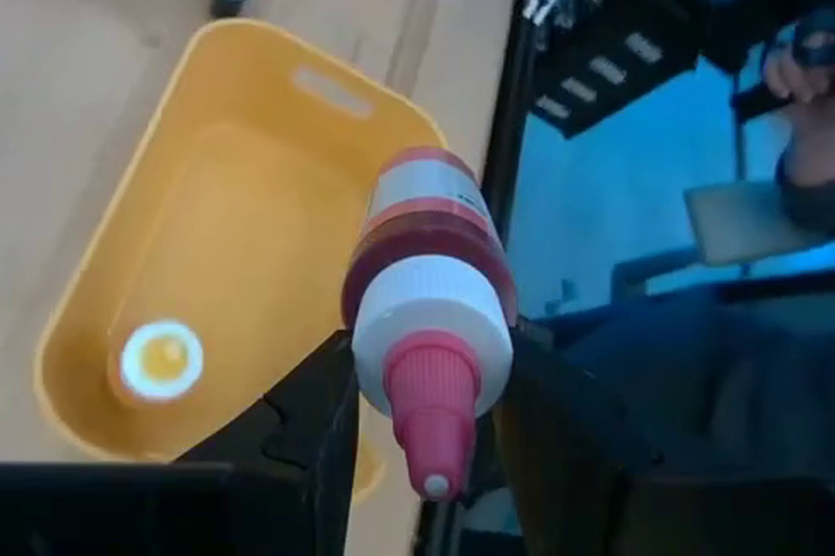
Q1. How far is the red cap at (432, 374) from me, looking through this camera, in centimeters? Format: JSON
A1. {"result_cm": 8.3}

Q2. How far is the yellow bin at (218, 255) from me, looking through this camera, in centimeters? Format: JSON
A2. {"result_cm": 31.4}

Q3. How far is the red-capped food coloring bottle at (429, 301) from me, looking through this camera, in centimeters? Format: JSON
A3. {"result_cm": 9.0}

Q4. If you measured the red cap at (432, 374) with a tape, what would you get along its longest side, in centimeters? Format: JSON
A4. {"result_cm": 2.6}

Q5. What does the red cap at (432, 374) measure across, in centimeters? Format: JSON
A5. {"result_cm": 1.2}

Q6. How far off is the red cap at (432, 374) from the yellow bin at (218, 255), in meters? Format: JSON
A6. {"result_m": 0.248}

